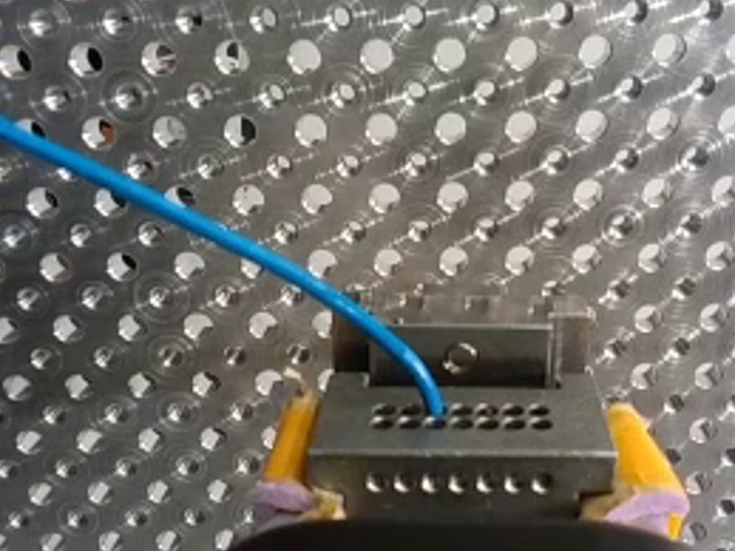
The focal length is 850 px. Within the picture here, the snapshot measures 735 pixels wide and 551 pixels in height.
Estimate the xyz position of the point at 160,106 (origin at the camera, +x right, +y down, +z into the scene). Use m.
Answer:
(-0.058, -0.047, 0.249)

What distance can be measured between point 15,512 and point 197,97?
0.158 metres

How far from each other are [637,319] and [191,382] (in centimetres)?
14.2

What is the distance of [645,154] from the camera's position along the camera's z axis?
0.789 ft

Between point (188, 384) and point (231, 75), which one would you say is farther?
point (188, 384)

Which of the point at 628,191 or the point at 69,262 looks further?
the point at 69,262

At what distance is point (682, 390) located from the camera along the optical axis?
26.4 centimetres

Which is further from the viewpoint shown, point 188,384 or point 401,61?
point 188,384

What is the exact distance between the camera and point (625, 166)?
242 millimetres

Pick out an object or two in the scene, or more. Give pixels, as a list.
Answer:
- connector [461,435]

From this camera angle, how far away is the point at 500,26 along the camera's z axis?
0.765 ft

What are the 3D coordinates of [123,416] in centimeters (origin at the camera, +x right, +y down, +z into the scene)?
(-7.8, 4.6, 28.5)

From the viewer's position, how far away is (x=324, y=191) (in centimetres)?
25.3

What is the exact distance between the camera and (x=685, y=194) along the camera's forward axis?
9.58 inches

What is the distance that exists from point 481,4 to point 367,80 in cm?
3.7

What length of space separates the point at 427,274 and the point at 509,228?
2.9 centimetres

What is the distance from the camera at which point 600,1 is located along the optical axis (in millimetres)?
228

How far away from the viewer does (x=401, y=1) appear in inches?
9.19
